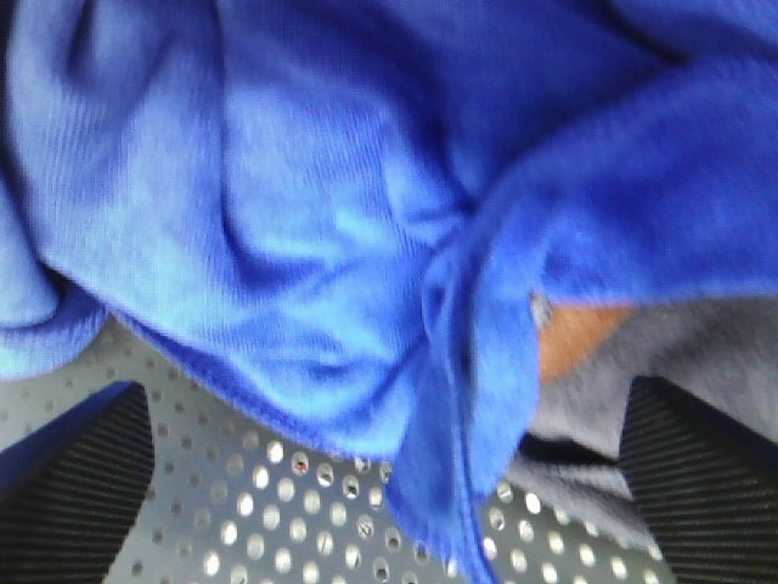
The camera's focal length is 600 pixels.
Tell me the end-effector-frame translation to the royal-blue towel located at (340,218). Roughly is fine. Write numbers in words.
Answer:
One centimetre left, then three centimetres up, then six centimetres forward.
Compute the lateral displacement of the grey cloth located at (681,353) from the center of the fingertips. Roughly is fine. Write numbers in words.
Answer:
Seven centimetres right.
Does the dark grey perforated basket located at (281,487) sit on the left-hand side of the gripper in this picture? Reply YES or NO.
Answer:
YES.
